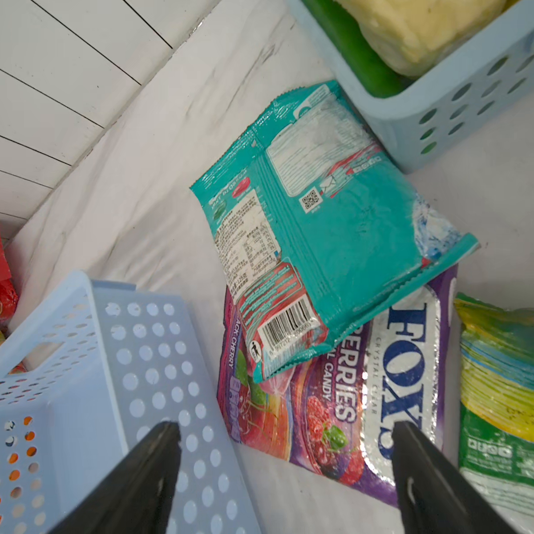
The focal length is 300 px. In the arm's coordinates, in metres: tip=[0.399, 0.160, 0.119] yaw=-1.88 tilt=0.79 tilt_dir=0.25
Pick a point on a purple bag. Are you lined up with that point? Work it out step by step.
Purple bag: at (331, 406)
Where the gripper would land, going straight down: (353, 393)
Offset right in the image ≈ -0.013 m
Offset up in the image ≈ -0.008 m
Image right, in the arm's axes = (cos(yaw), sin(yaw)) = (cos(-1.88), sin(-1.88)) = (-0.304, -0.953)
Image up, in the arm's axes = (-sin(yaw), cos(yaw)) = (0.953, -0.304)
Move = offset right × image right + offset up × image up = -0.013 × (-0.304, -0.953) + (-0.008) × (0.953, -0.304) = (-0.004, 0.015) m
Target = tip + move = (0.399, 0.160) + (-0.004, 0.015) = (0.395, 0.175) m
Distance to move = √((-0.004)² + 0.015²) = 0.016 m
Lined up (within 0.02 m)? 0.016 < 0.02, so yes
